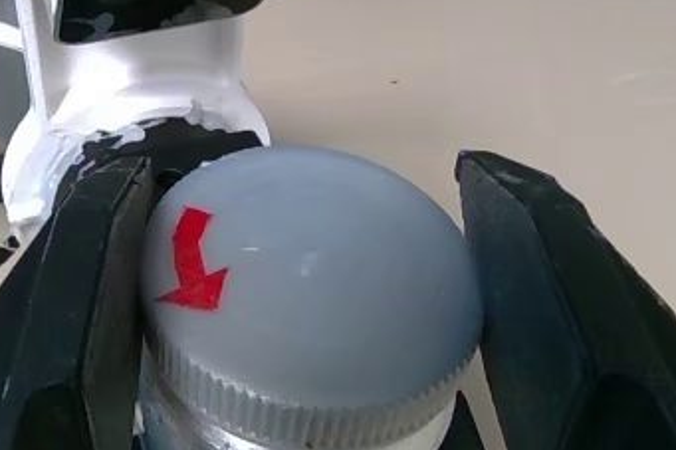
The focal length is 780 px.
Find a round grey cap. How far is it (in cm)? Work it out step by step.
Location: (304, 276)
Edges: (143, 298), (478, 298)
Apparent span = 478 - 143 = 335 px
Physical span: about 4.6 cm
Depth = focal length * physical span / apparent span = 780 * 4.6 / 335 = 10.7 cm
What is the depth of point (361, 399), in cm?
9.5
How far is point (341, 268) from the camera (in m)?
0.10
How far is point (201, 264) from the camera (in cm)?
10.6
